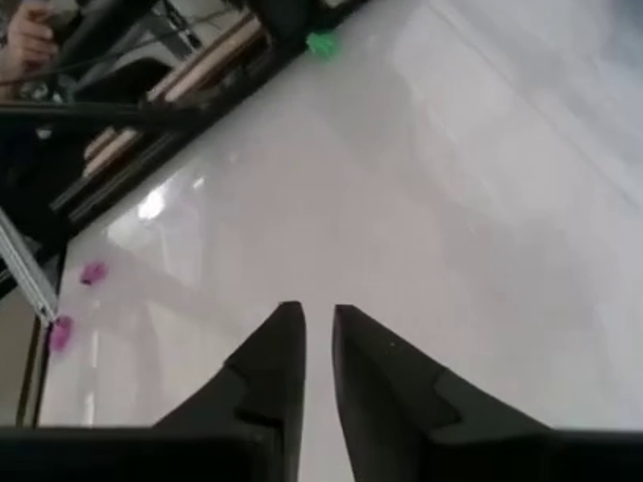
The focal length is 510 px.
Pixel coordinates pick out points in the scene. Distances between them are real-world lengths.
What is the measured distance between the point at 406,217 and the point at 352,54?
7.04 inches

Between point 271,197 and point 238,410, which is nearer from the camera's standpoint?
point 238,410

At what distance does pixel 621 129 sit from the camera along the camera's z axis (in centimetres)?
25.4

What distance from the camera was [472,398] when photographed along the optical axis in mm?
67

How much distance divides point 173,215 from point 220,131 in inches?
3.74

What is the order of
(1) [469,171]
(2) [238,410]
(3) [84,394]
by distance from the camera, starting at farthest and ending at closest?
(3) [84,394] > (1) [469,171] > (2) [238,410]

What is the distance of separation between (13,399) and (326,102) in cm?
210.6

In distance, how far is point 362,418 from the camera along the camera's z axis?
8.4 centimetres

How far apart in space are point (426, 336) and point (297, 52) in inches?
12.18

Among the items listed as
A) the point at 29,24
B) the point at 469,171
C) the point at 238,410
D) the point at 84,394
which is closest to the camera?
the point at 238,410

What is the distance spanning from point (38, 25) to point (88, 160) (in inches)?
12.64

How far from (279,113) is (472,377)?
28.1cm

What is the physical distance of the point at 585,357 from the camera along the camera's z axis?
0.22 m

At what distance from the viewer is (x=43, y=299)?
0.49 meters

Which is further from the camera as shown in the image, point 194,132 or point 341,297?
point 194,132

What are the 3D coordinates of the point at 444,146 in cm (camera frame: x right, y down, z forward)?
(7.3, -5.7, 31.3)

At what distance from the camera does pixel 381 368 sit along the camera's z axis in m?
0.07

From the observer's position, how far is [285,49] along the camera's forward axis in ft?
1.51

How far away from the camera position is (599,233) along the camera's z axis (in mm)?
237

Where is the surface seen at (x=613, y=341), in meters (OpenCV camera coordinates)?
(0.116, 0.040, 0.213)

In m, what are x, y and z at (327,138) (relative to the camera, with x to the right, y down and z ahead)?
(0.004, -0.076, 0.380)

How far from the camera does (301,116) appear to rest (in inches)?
16.34

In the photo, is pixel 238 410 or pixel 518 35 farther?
pixel 518 35
